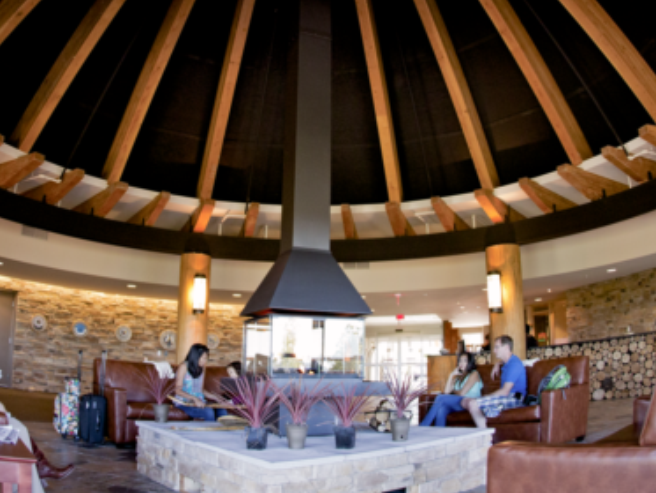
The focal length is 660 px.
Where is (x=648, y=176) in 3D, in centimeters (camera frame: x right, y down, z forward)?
(394, -89, 829)

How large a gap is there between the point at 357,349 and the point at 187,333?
3.95 meters

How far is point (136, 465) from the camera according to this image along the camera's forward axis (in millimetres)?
5308

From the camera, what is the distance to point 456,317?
15517 mm

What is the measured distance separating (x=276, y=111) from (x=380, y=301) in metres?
4.16

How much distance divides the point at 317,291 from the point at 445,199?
4323mm

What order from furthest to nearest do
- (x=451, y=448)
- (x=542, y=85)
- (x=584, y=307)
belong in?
(x=584, y=307) > (x=542, y=85) > (x=451, y=448)

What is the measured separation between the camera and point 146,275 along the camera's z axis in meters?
10.4

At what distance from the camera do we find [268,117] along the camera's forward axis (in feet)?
32.0

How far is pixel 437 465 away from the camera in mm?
4439

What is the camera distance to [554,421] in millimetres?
5720

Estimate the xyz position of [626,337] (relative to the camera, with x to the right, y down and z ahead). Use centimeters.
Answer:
(434, 127, 1008)

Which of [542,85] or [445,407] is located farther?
[542,85]

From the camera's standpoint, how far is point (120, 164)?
880 cm

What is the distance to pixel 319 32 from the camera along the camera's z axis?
6.85 m

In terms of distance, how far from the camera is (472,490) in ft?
15.6

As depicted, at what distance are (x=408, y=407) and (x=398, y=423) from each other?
12 cm

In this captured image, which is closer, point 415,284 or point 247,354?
point 247,354

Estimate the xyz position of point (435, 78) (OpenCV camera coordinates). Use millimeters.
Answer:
(1497, -2369, 9091)

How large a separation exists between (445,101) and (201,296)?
4565mm

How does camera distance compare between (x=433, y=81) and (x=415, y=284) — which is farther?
(x=415, y=284)

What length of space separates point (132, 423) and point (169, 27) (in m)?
4.40

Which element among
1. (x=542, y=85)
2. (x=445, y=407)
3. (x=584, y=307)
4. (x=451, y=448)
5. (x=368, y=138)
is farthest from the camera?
(x=584, y=307)
